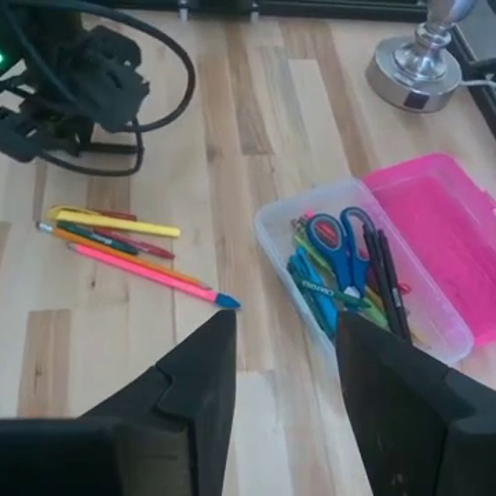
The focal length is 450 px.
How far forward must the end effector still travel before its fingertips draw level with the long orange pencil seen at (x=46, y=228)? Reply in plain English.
Moving straight along its axis, the tool tip reaches the level of the long orange pencil seen at (x=46, y=228) after 0.338 metres.
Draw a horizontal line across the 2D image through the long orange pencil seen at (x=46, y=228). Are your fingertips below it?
Yes.
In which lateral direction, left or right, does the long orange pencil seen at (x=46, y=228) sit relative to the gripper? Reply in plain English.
Measured against the claw, the long orange pencil seen at (x=46, y=228) lies left.
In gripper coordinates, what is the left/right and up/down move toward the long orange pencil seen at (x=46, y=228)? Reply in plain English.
The in-plane displacement from the gripper axis to the long orange pencil seen at (x=46, y=228) amounts to 0.214 metres left and 0.082 metres down.
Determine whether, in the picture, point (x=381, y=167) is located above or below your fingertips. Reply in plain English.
In the picture, point (x=381, y=167) is above the fingertips.
